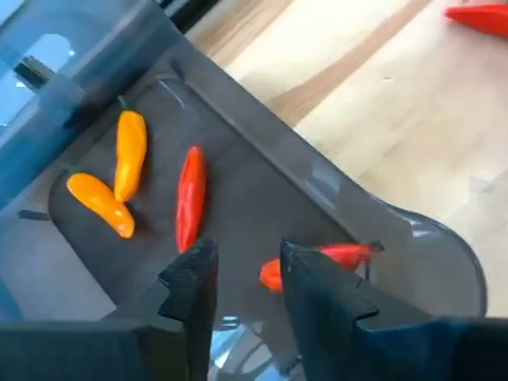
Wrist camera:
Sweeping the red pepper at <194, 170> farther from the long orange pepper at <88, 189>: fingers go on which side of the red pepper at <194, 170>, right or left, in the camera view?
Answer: left
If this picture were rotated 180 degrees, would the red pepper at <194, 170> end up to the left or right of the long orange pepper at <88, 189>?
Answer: left
